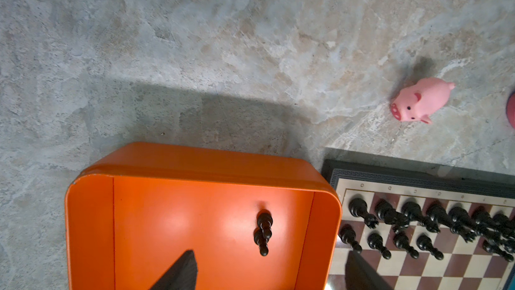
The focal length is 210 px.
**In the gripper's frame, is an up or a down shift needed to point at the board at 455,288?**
down

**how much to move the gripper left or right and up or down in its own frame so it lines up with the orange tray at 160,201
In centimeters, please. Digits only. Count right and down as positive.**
[-10, +5]

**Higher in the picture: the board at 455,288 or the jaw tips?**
the jaw tips

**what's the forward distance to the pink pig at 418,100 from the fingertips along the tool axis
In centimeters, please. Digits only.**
12

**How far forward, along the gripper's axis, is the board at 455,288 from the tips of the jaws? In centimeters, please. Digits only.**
9

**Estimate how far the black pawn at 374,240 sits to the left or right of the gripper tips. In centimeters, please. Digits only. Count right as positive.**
+11

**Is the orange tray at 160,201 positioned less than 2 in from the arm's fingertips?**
no

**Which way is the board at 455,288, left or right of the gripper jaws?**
right

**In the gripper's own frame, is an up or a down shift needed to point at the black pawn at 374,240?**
down

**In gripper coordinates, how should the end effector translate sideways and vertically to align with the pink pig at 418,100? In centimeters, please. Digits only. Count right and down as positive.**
[+13, -3]

